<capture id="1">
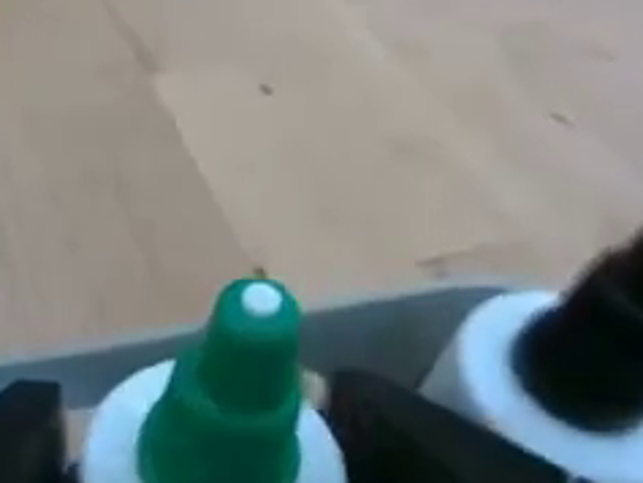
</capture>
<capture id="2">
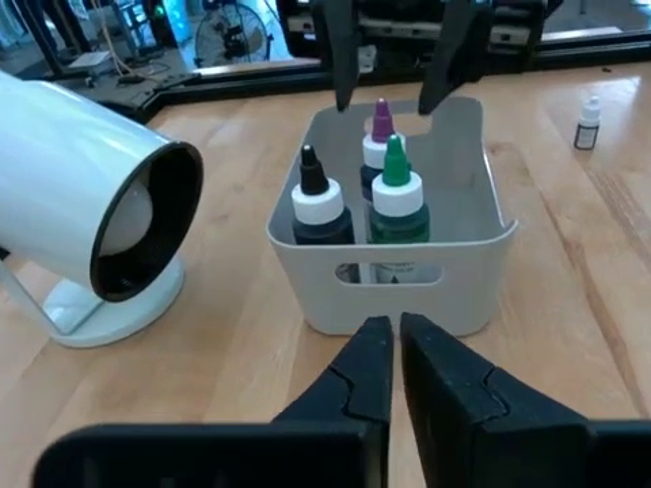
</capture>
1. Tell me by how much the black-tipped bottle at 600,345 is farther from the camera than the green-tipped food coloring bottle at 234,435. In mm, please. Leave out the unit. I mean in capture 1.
23
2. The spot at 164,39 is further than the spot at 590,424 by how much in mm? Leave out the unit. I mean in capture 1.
204
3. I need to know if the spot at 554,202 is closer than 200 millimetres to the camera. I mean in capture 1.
nope
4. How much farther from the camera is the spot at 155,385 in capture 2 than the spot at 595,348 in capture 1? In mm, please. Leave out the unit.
170
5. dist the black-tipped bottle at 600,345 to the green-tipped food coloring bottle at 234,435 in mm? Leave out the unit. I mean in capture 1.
42
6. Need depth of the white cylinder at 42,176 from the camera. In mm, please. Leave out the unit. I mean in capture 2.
225
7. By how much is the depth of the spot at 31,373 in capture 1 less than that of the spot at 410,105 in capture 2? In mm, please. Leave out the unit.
236
